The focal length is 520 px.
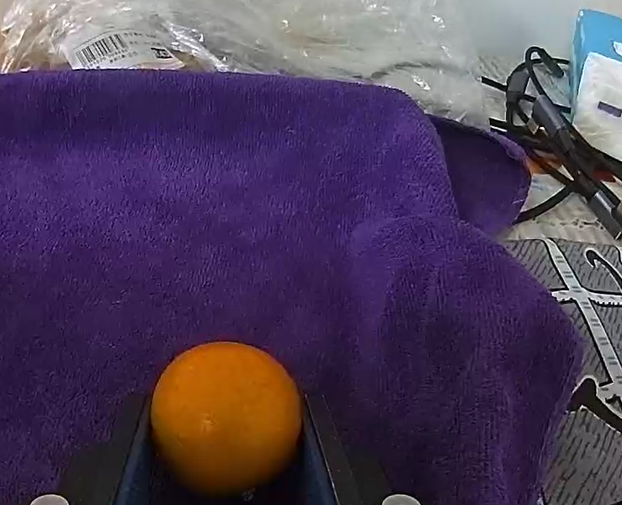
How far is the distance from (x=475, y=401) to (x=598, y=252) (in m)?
0.129

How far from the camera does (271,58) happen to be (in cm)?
23.3

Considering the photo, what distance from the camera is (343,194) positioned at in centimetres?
18.8

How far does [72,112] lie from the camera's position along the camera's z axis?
19.4cm

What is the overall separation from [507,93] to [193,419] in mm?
275

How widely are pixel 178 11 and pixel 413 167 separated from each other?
13.6cm

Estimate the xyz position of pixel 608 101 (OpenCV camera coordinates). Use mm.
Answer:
(169, -84, 247)

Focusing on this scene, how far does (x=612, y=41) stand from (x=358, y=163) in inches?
7.92

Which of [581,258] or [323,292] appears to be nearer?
[323,292]

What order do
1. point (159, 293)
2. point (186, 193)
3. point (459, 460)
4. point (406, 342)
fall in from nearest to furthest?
point (459, 460)
point (406, 342)
point (159, 293)
point (186, 193)

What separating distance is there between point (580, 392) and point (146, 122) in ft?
0.610

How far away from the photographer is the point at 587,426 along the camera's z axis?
0.134 m

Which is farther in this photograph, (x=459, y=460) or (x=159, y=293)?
(x=159, y=293)

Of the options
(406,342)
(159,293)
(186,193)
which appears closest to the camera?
(406,342)

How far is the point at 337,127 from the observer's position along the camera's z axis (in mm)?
194

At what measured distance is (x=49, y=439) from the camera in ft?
0.377

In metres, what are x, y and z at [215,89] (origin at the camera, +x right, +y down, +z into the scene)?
(-0.036, -0.064, 0.193)

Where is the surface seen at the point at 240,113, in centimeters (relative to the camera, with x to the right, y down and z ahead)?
(-2.6, -5.4, 19.5)

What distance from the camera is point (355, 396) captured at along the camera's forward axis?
134mm

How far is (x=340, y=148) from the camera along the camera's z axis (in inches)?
7.62

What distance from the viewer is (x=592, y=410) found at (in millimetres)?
138

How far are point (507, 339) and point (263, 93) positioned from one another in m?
0.131

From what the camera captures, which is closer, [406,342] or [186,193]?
[406,342]
